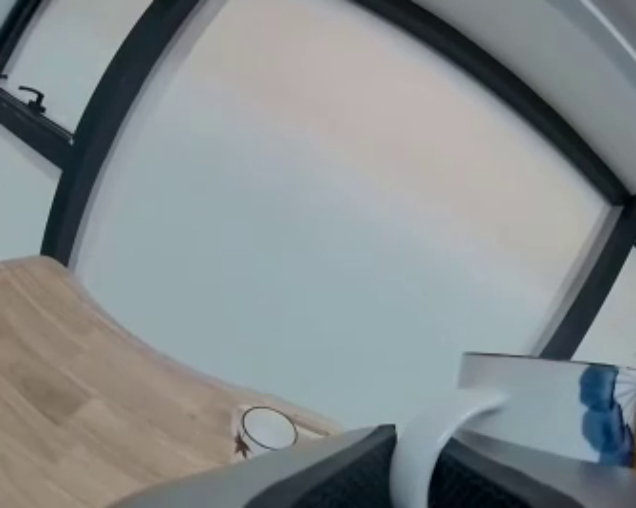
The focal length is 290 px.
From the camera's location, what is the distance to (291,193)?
852mm

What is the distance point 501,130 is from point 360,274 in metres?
0.652

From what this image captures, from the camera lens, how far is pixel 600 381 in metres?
0.063

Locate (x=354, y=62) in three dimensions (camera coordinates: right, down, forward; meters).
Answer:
(0.079, -0.580, 0.805)

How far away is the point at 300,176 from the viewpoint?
846mm

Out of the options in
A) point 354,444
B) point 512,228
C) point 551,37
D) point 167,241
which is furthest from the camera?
point 167,241

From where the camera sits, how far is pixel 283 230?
862mm

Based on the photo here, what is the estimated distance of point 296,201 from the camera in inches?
33.56

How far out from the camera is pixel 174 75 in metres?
0.857

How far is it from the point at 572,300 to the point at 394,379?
2.333ft

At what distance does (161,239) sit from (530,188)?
46.63 inches

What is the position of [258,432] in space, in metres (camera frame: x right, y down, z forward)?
(-0.089, 0.231, 0.352)

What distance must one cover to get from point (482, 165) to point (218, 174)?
79.4 cm

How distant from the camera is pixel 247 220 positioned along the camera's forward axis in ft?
2.856

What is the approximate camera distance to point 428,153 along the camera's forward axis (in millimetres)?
807

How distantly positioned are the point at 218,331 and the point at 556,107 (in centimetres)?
129.1

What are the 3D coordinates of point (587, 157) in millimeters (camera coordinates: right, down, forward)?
(875, -367, 692)

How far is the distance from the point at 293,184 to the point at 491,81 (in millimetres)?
691

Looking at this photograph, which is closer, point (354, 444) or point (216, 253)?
point (354, 444)

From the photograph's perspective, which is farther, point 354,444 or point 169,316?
point 169,316

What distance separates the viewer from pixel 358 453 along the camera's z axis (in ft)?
0.265

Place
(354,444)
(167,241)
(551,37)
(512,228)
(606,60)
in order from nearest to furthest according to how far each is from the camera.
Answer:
1. (354,444)
2. (606,60)
3. (551,37)
4. (512,228)
5. (167,241)

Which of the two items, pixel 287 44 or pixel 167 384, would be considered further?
pixel 287 44
